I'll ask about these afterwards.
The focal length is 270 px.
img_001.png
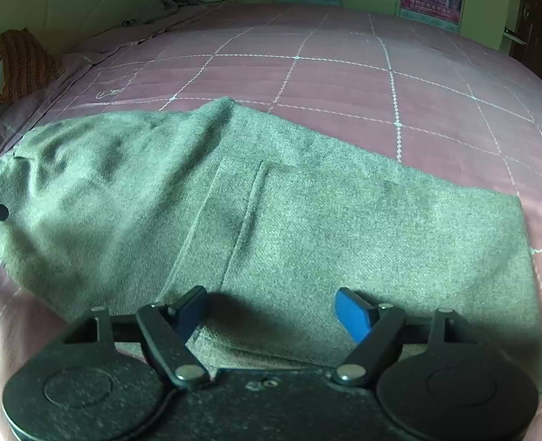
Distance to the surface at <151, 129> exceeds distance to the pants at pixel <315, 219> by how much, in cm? 8.6 centimetres more distance.
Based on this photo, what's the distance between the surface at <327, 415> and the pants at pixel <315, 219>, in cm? Approximately 15.0 centimetres.
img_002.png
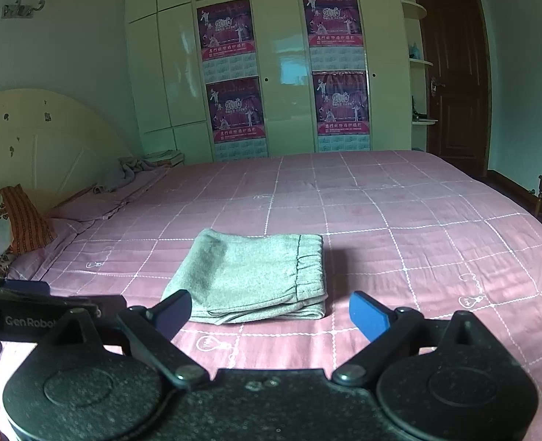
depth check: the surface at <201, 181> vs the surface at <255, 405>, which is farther The surface at <201, 181> is farther.
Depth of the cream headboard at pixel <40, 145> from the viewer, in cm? Roughly 91.5 centimetres.
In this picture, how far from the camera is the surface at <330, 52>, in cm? Around 157.7 centimetres.
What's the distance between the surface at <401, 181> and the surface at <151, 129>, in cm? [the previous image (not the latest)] Best guess: 25.6 centimetres.
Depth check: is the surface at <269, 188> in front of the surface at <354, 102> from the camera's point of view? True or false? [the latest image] true
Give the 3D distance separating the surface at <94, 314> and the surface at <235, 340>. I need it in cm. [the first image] roughly 8.6 centimetres
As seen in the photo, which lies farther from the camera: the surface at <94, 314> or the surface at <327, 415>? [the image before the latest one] It would be the surface at <94, 314>.
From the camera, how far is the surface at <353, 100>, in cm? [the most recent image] Depth: 171.3 centimetres.
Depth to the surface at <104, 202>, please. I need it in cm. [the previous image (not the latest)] Close to 22.0 centimetres.
